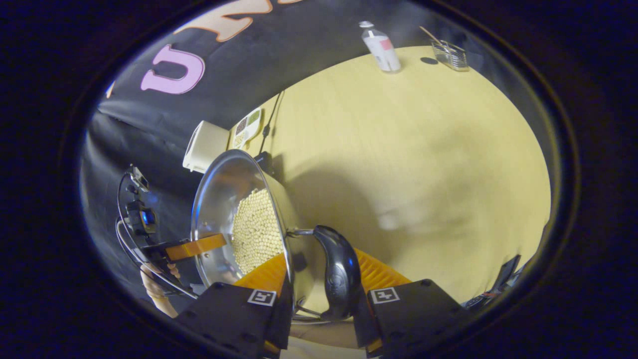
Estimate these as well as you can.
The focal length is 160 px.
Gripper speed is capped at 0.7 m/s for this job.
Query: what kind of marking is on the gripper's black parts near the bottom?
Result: black and white square tags
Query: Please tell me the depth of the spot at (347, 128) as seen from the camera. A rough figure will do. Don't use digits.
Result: One hundred ninety-one millimetres.
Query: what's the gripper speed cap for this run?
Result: The gripper speed is capped at 0.7 m/s.
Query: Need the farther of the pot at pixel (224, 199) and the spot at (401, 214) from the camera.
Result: The pot at pixel (224, 199).
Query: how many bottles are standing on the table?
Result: just one
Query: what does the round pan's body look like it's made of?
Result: It looks like shiny metal, probably stainless steel.
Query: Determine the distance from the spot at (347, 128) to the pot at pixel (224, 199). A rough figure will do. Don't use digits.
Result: Two hundred forty-six millimetres.
